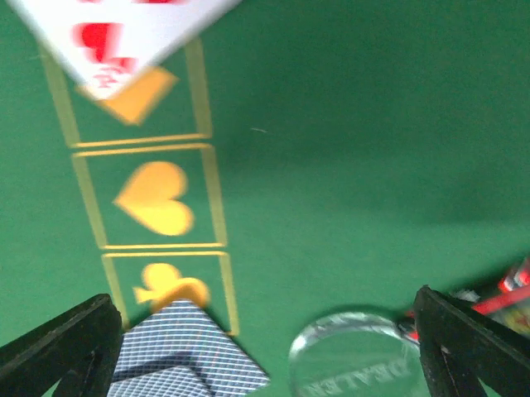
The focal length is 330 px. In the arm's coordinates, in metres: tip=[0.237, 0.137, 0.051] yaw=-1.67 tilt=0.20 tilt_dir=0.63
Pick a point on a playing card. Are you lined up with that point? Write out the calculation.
Playing card: at (105, 41)
Going straight down, the gripper lands at: (280, 251)
Gap right in the picture: about -0.059 m
Gap up in the picture: about 0.080 m
Picture right, in the arm's axes = (cos(yaw), sin(yaw)) = (cos(-1.67), sin(-1.67)) = (-0.099, -0.995)
Picture up, in the arm's axes = (-sin(yaw), cos(yaw)) = (0.995, -0.099)
Move = gap right * picture right + gap up * picture up = -0.059 * (-0.099, -0.995) + 0.080 * (0.995, -0.099) = (0.085, 0.051) m
New position = tip + move = (0.237, 0.137) + (0.085, 0.051) = (0.322, 0.188) m
Length of the move = sqrt(0.085^2 + 0.051^2) = 0.099 m
Lined up (within 0.02 m)? 0.099 >= 0.02, so no
